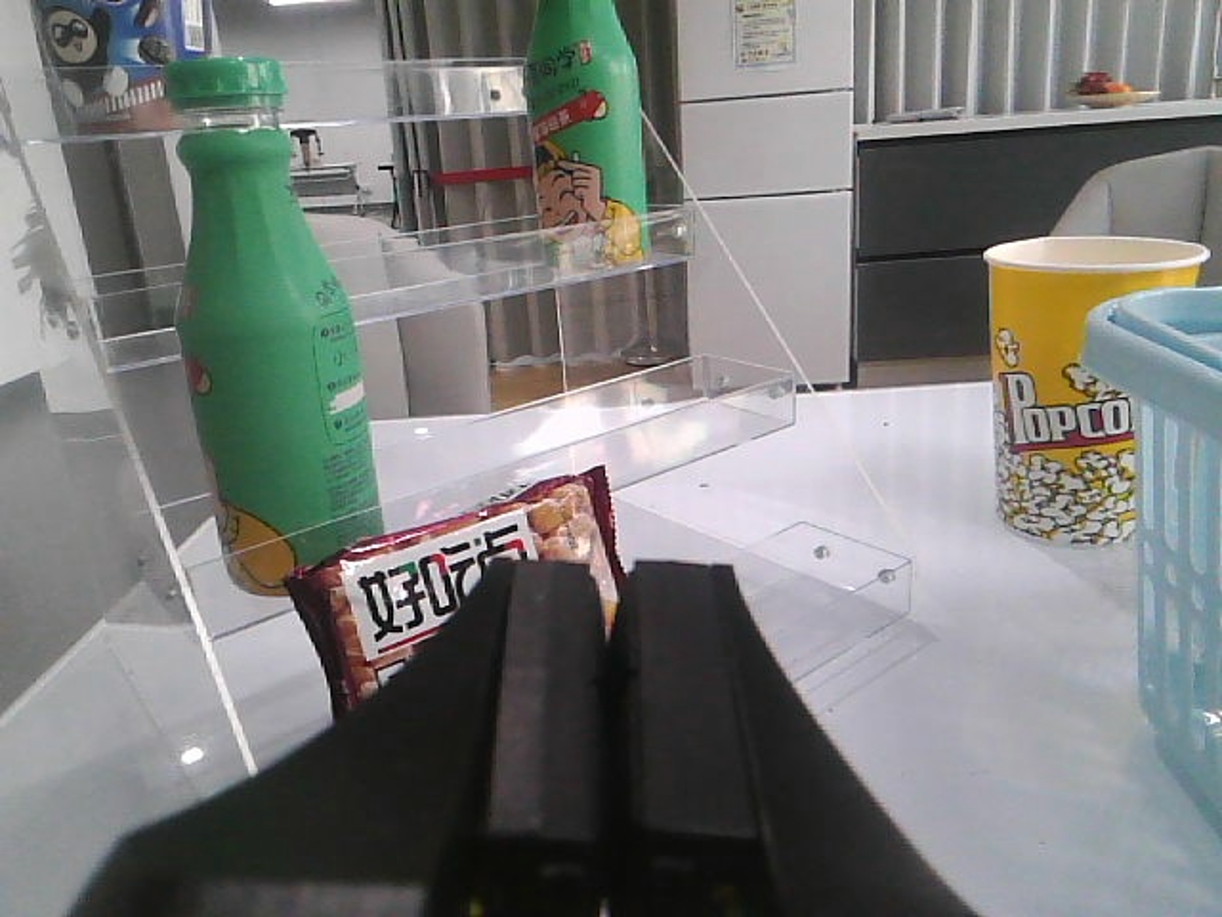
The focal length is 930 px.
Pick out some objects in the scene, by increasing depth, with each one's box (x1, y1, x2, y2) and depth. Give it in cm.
1. light blue plastic basket: [1083, 288, 1222, 829], 31.9 cm
2. brown snack package: [286, 466, 624, 718], 34.5 cm
3. green bottle: [166, 57, 382, 594], 35.0 cm
4. green bottle: [525, 0, 647, 266], 51.4 cm
5. yellow paper cup: [983, 237, 1209, 544], 56.7 cm
6. beige chair: [1052, 147, 1222, 287], 159.0 cm

